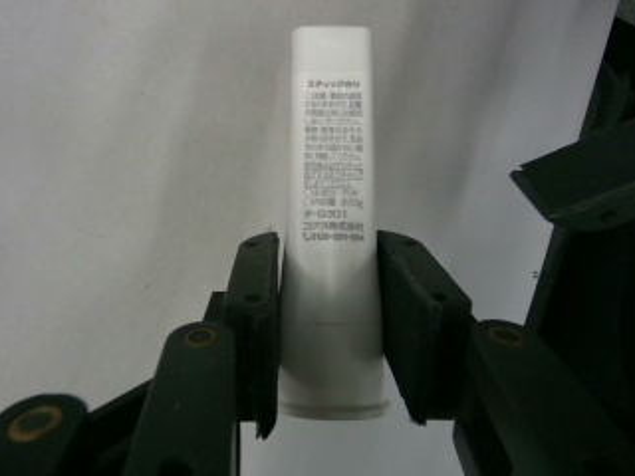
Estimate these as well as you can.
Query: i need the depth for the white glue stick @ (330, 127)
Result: I'd estimate 0.083 m.
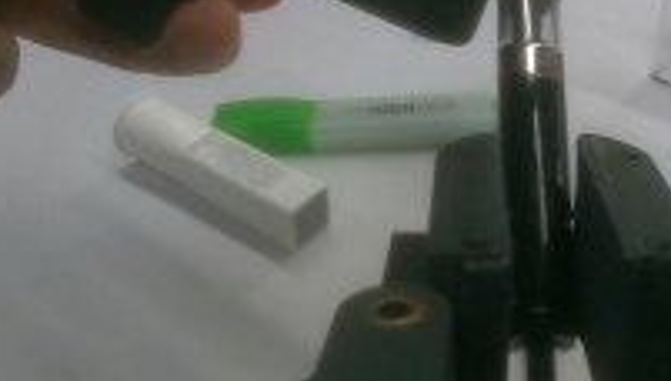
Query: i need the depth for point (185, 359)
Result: I'd estimate 0.230 m.
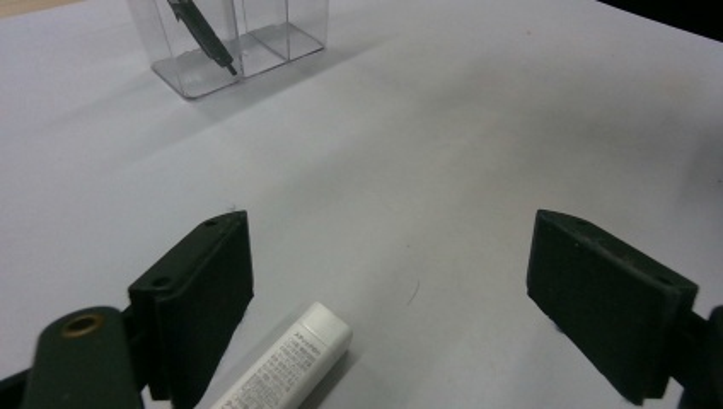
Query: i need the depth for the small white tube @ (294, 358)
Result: I'd estimate 0.132 m.
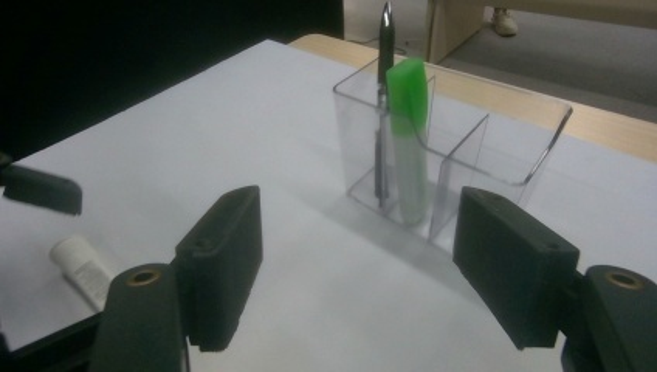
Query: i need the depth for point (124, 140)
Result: I'd estimate 0.389 m.
